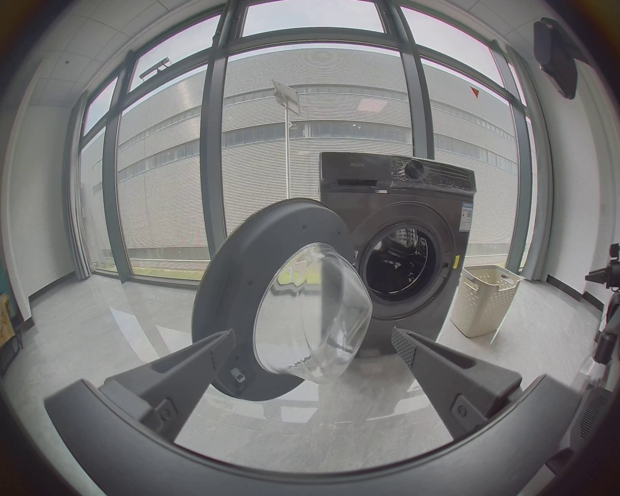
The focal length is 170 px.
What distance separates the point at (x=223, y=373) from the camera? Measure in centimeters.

19.2 centimeters or so.

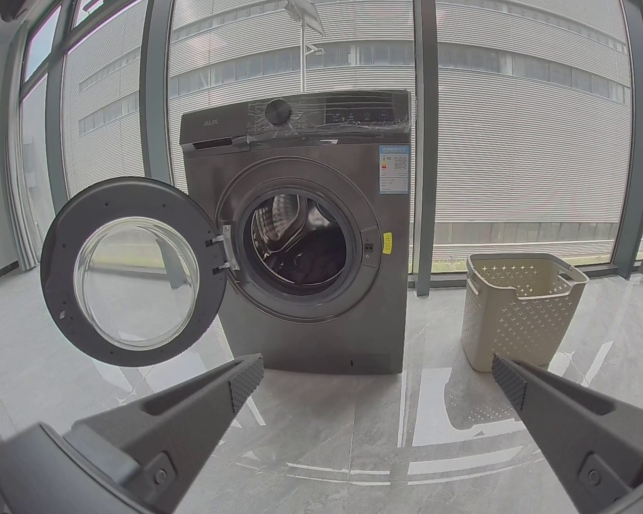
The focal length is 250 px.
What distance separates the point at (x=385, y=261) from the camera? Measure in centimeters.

58.6 centimeters or so.

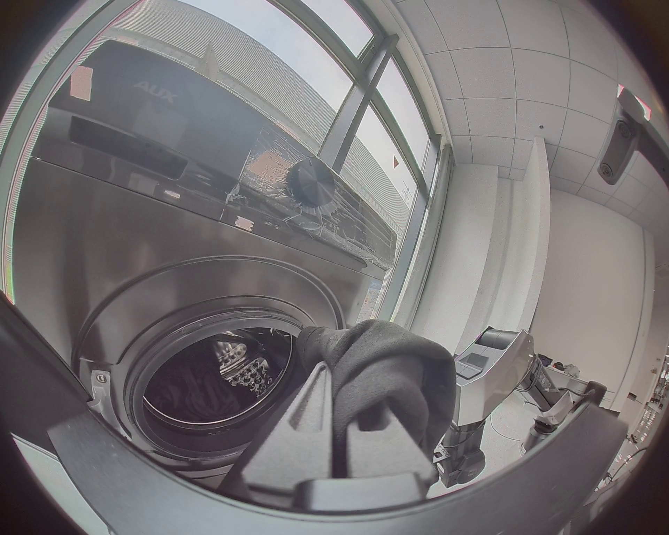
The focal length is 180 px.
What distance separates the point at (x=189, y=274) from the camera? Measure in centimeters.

13.9 centimeters or so.

